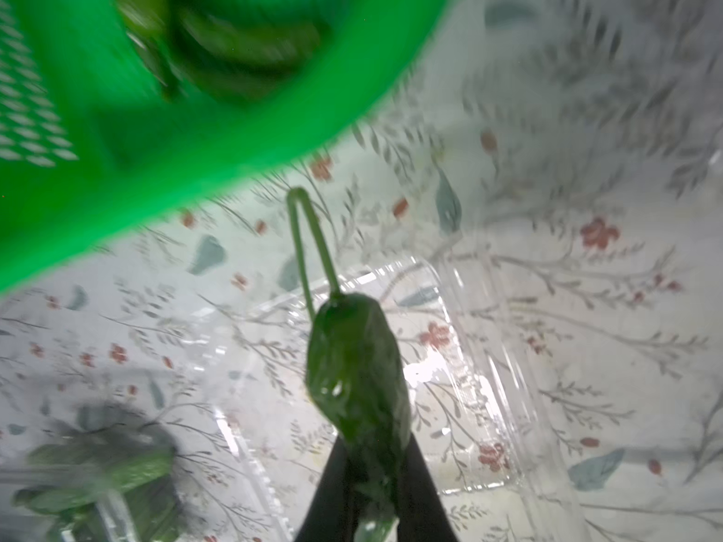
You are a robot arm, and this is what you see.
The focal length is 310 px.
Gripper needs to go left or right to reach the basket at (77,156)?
I'd say left.

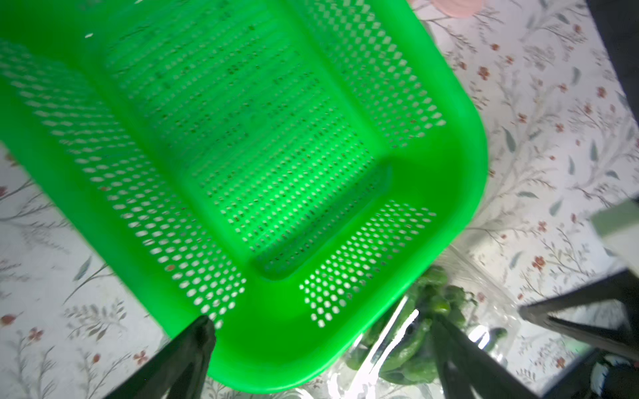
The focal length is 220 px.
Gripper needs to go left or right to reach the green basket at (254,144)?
I'd say left.

